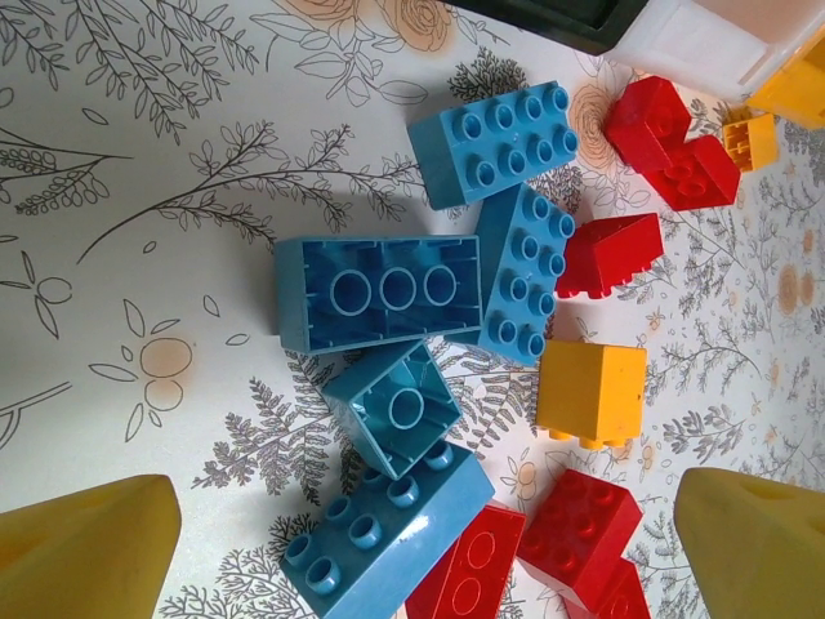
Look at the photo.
Input: After rotating the picture a whole turn, is the long blue brick @ column 380, row 290 on the right or left of the red wedge?
A. left B. right
Output: A
Input: Were the wrist camera rolled upside down about its lens axis, would the blue studded brick @ column 387, row 535 show up to the left or right of the red wedge?
A. left B. right
Output: B
Input: To slide the blue studded brick @ column 387, row 535 toward the orange-yellow brick @ column 591, row 393, which way should I push it, left or right, from the camera's view?
A. right B. left
Output: A
Input: To get the orange-yellow brick @ column 591, row 393 out of the picture by the shortest sideways route, do I slide it left or right?
A. left B. right
Output: B
